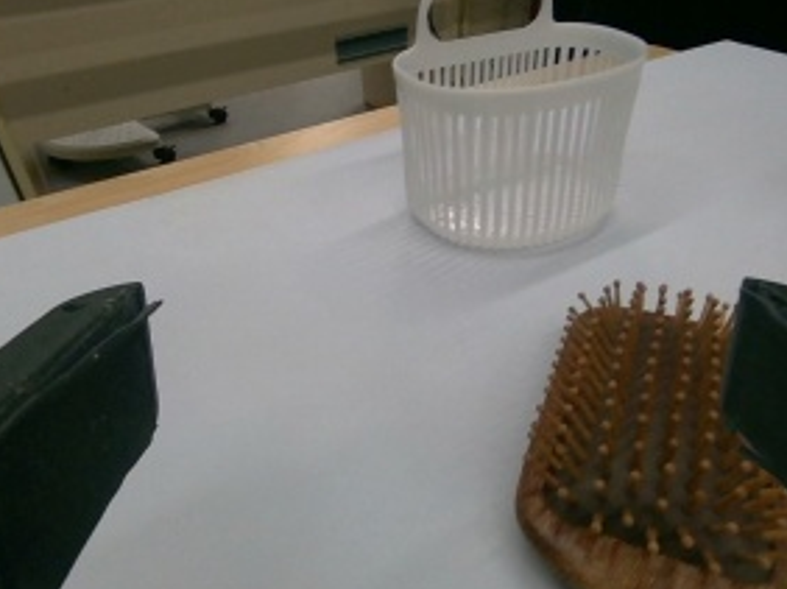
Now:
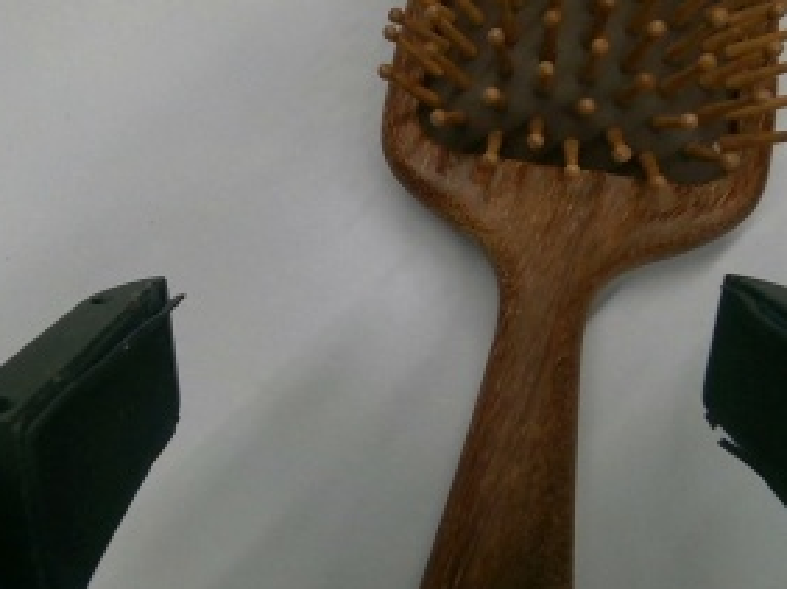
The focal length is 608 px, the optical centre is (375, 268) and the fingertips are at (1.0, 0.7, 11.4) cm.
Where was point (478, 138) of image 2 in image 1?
[586, 514]
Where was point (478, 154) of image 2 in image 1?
[586, 525]
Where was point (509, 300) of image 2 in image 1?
out of view
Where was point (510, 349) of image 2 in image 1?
out of view
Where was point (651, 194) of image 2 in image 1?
[712, 578]
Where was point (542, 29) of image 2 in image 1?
[632, 452]
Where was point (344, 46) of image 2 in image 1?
[489, 438]
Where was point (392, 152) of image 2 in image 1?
[522, 513]
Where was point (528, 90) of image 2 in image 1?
[622, 490]
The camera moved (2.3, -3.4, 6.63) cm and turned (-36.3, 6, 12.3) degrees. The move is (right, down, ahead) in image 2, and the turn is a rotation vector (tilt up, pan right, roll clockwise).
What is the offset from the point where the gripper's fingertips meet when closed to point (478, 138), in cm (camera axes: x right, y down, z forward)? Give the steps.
In image 1: (586, 514)
Lens distortion: small
Corrected for the turn = (586, 514) rotated by (36.3, -6, -12.3) degrees = (515, 73)
Shift in y = 73 - 138 = -65 px
Pixels from centre = 73 - 268 = -195 px
Depth = (focal length * move down - pixels from centre * move ahead) / shift = (608 * (-3.4) - (-195) * 6.63) / (-65) = (-2067.2 - (-1292.85)) / (-65) = -774.35 / (-65) = 11.9 cm
Right of the camera = (x - centre x) * depth / focal length = (478 - 375) * 11.9 / 608 = 2.0 cm
Down from the camera = (y - centre y) * depth / focal length = (138 - 268) * 11.9 / 608 = -2.5 cm
From the fingertips = (right, down, depth) - fingertips = (2.0, -2.5, 11.9) - (1.0, 0.7, 11.4) = (1.0, -3.2, 0.5) cm
Is that point where the fingertips would close? no
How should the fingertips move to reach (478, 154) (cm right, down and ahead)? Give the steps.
In image 1: (586, 525)
Lens distortion: small
Corrected for the turn = (586, 525) rotated by (36.3, -6, -12.3) degrees = (515, 83)
Shift in y = 83 - 154 = -71 px
Pixels from centre = 83 - 268 = -185 px
Depth = (focal length * move down - pixels from centre * move ahead) / shift = (608 * (-3.4) - (-185) * 6.63) / (-71) = (-2067.2 - (-1226.55)) / (-71) = -840.65 / (-71) = 11.8 cm
Right of the camera = (x - centre x) * depth / focal length = (478 - 375) * 11.8 / 608 = 2.0 cm
Down from the camera = (y - centre y) * depth / focal length = (154 - 268) * 11.8 / 608 = -2.2 cm
From the fingertips = (right, down, depth) - fingertips = (2.0, -2.2, 11.8) - (1.0, 0.7, 11.4) = (1.0, -2.9, 0.4) cm
Is that point where the fingertips would close? no
